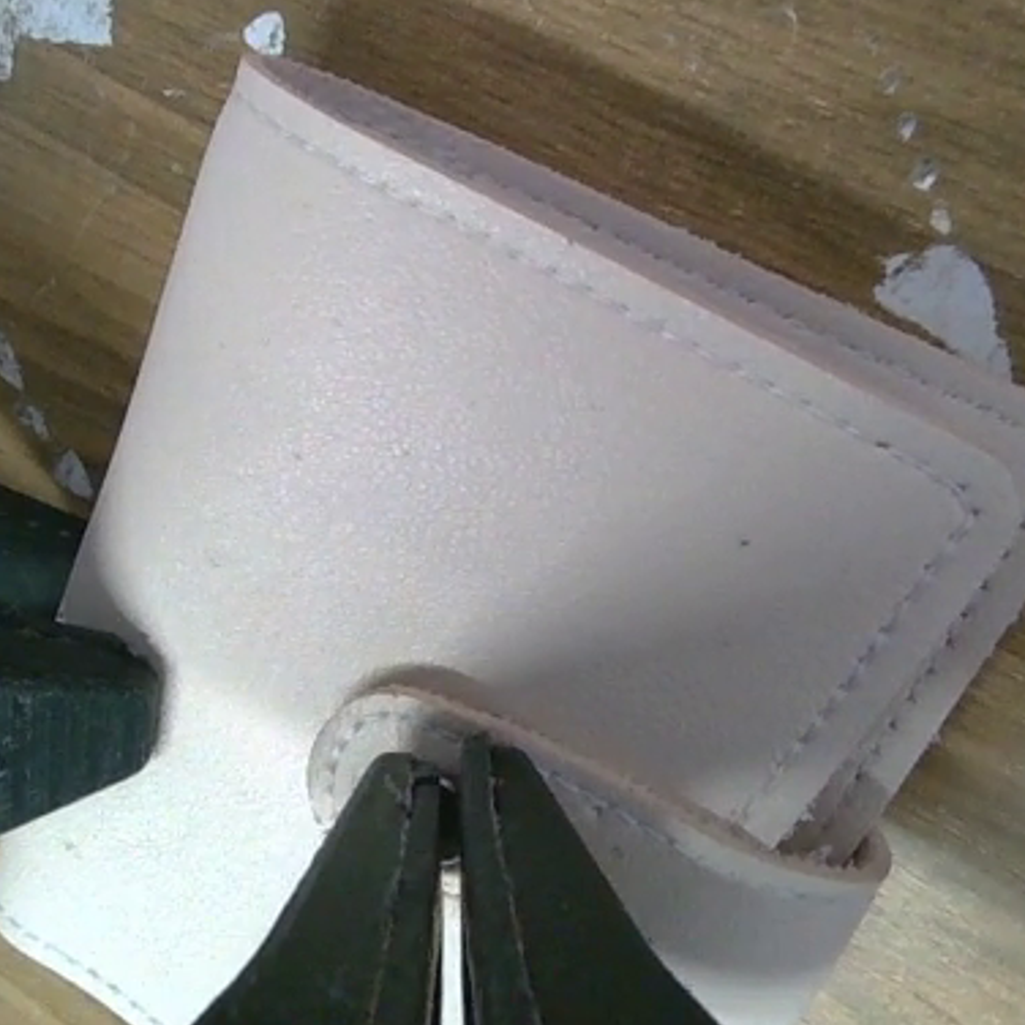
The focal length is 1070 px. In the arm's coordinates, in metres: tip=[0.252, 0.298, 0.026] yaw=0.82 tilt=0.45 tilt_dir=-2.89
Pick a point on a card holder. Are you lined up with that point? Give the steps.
Card holder: pixel (527, 492)
Spot straight below the gripper: (518, 717)
Gap right in the picture ≈ 0.007 m
Gap up in the picture ≈ 0.029 m
Picture right, in the arm's axes = (cos(yaw), sin(yaw)) = (cos(0.82), sin(0.82)) = (0.682, 0.731)
Picture up, in the arm's axes = (-sin(yaw), cos(yaw)) = (-0.731, 0.682)
Move = gap right * picture right + gap up * picture up = 0.007 * (0.682, 0.731) + 0.029 * (-0.731, 0.682) = (-0.016, 0.025) m
New position = tip + move = (0.252, 0.298) + (-0.016, 0.025) = (0.236, 0.323) m
Length of the move = sqrt((-0.016)^2 + 0.025^2) = 0.030 m
Lined up (within 0.02 m)? 0.030 >= 0.02, so no
